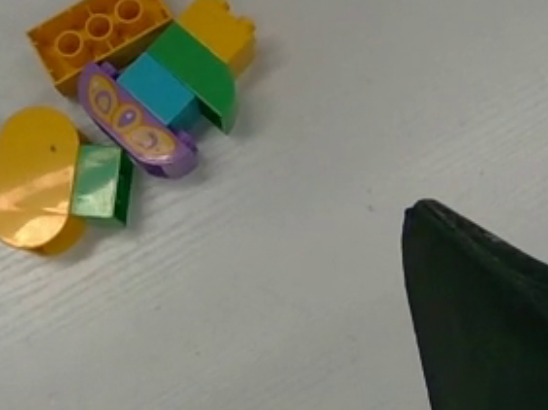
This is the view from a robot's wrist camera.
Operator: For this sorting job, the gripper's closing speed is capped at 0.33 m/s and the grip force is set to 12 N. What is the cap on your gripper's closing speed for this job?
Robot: The closing speed is capped at 0.33 m/s.
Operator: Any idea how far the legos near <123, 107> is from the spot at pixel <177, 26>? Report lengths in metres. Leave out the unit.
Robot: 0.045
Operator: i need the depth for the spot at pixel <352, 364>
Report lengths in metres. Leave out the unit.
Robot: 0.341
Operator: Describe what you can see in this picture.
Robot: A cluster of colourful toy building bricks sits at the upper left of a pale, faintly grained surface, with a dark gripper finger reaching in at the lower right.
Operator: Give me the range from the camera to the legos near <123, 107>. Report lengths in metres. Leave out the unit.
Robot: 0.327
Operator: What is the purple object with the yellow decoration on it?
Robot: It is a purple toy building brick with a printed pattern.
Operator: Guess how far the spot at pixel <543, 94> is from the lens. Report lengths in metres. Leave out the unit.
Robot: 0.362
